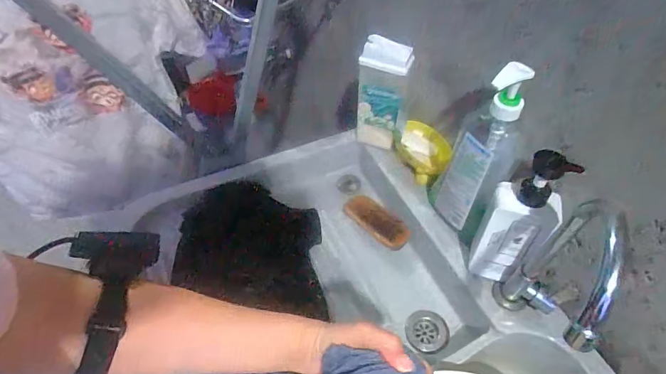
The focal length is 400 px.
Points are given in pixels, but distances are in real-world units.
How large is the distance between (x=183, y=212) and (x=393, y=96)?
41.4 cm

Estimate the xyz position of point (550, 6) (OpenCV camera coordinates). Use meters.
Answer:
(0.243, -0.202, 0.451)

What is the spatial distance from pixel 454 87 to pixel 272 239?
0.39m

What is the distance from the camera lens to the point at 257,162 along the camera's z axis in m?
0.77

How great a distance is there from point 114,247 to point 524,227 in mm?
464

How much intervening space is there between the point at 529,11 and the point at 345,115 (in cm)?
71.1

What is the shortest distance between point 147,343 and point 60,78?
0.56 meters

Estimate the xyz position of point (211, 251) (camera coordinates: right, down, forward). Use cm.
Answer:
(-20.8, 11.0, 69.3)

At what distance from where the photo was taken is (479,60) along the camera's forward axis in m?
0.59

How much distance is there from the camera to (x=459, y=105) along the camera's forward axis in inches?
26.79

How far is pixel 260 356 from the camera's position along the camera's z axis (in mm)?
376

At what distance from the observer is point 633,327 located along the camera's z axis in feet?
1.58

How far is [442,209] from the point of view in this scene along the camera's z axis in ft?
2.15

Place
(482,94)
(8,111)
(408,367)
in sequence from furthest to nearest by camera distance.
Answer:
(8,111)
(482,94)
(408,367)

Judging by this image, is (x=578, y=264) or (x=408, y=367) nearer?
(x=408, y=367)

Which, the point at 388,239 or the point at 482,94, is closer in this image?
the point at 482,94

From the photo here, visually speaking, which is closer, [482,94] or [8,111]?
[482,94]

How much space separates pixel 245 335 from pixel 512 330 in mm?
385

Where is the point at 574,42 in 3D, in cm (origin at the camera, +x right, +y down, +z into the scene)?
(26.5, -15.9, 44.3)

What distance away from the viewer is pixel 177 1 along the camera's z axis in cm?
69.0

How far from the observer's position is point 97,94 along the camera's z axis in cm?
73.0

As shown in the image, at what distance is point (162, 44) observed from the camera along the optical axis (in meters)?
0.73

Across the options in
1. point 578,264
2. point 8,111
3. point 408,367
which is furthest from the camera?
point 8,111
